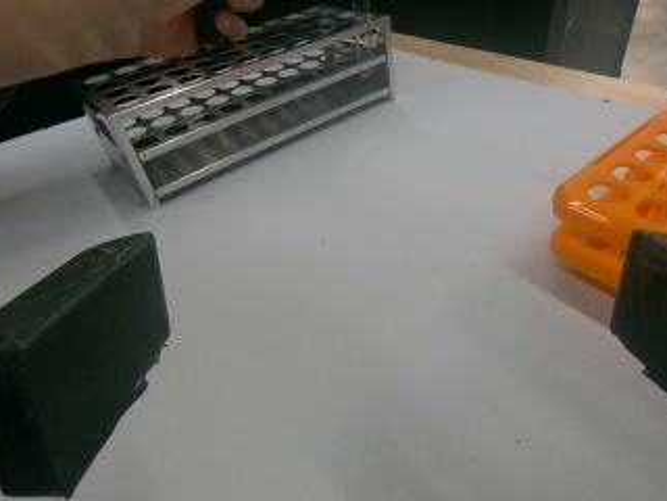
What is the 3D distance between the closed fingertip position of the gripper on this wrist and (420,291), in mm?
132

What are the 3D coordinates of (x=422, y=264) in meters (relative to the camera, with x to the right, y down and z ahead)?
(0.050, 0.008, 0.255)

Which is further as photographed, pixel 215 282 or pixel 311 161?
pixel 311 161

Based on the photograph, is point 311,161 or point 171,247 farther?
point 311,161

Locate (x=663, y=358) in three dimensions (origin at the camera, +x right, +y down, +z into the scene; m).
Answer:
(0.056, 0.018, 0.074)

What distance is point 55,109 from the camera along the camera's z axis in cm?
52.0

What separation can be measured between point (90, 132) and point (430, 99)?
0.340 meters

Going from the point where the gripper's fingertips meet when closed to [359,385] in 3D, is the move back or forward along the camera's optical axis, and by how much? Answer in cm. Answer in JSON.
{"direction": "forward", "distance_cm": 8.9}

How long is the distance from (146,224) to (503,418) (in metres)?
0.262

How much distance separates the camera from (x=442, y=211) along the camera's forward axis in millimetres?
289

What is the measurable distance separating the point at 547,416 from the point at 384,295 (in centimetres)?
9.6

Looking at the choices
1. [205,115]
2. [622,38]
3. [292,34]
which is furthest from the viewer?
[622,38]

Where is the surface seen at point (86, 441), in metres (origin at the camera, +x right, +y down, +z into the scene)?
(-0.035, 0.027, 0.065)

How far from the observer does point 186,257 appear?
29.0 centimetres

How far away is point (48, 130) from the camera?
19.29 inches

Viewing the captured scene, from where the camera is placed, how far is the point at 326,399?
0.198 m

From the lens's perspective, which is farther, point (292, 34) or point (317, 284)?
point (292, 34)

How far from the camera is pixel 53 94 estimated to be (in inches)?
20.13

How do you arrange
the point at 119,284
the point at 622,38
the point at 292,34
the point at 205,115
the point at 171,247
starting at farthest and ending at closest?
the point at 622,38, the point at 292,34, the point at 205,115, the point at 171,247, the point at 119,284

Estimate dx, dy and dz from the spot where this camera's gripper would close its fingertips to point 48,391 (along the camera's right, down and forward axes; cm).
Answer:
(-5.1, 1.1, -5.3)

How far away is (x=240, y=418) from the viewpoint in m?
0.197

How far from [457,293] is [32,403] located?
0.204m

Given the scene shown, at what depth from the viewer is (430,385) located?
0.196m

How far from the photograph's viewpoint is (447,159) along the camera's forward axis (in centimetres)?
33.6

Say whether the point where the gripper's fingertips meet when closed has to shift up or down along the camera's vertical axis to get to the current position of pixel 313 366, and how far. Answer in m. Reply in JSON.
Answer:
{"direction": "down", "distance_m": 0.048}

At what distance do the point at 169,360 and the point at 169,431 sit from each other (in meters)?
0.040

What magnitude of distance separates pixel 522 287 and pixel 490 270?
19 mm
